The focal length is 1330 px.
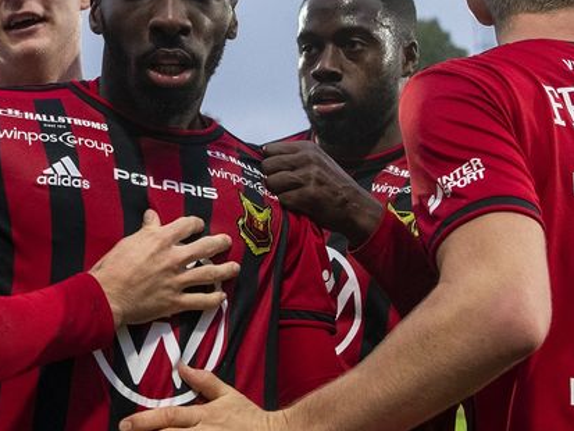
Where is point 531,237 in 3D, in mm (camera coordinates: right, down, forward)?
(487, 43, 2669)

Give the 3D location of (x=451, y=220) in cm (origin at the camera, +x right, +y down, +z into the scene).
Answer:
(33, 1, 271)

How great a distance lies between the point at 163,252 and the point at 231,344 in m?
0.35

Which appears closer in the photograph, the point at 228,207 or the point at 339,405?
the point at 339,405

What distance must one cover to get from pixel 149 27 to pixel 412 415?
3.92 feet

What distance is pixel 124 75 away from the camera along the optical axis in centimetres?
330

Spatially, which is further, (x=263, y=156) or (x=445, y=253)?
(x=263, y=156)

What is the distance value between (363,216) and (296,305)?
287mm

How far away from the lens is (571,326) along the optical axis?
2.82 metres

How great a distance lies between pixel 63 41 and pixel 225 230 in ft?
7.25

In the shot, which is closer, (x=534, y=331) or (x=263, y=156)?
(x=534, y=331)

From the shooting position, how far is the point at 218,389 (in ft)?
9.74

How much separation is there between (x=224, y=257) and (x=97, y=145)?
0.41m

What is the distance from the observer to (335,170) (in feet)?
11.1

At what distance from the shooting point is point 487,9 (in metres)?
3.21

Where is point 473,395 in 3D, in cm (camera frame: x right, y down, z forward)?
(40, 39, 287)

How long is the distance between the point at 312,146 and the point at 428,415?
968mm

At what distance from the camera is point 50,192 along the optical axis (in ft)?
10.1

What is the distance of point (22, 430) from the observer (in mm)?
2960

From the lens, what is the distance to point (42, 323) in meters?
2.66

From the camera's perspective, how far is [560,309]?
283 centimetres
